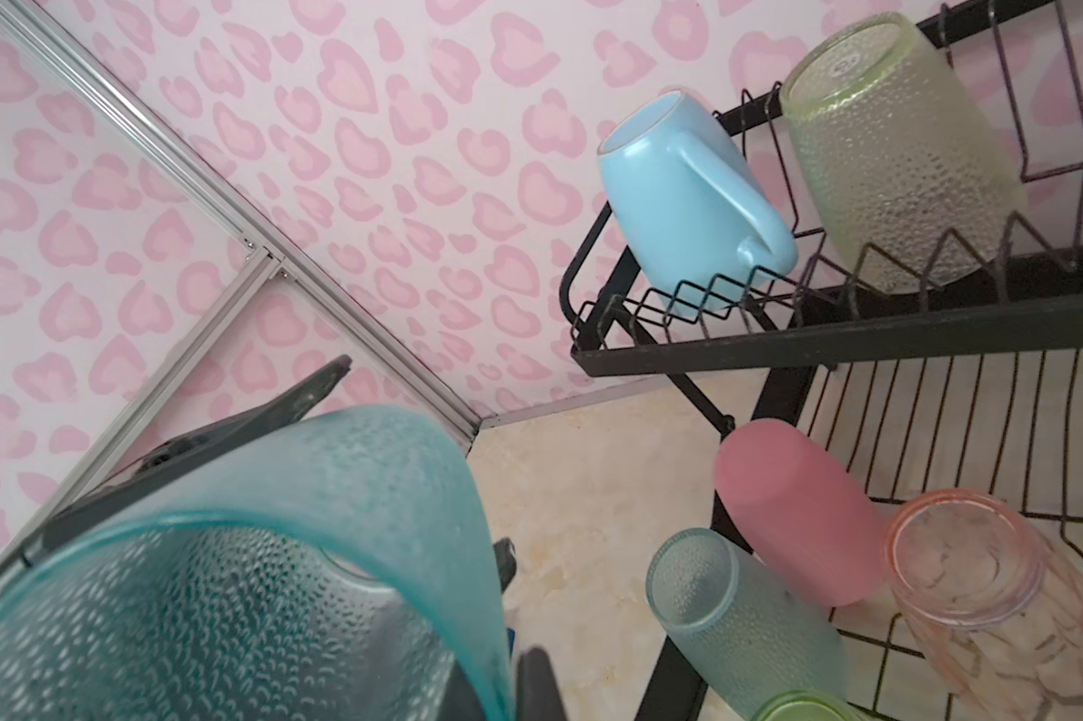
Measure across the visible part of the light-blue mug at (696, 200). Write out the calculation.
Physical size ≈ 7.5 cm
Edges: (628, 242), (748, 169)
Apparent size = sqrt((748 - 628)^2 + (242 - 169)^2) = 140 px
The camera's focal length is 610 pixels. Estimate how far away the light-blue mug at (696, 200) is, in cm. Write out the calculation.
Depth = focal length * physical size / apparent size = 610 * 7.5 / 140 = 32.7 cm
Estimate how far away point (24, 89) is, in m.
0.718
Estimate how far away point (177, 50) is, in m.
0.688
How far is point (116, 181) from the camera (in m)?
0.760
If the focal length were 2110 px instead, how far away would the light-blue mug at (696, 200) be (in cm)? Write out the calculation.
Depth = focal length * physical size / apparent size = 2110 * 7.5 / 140 = 113.0 cm
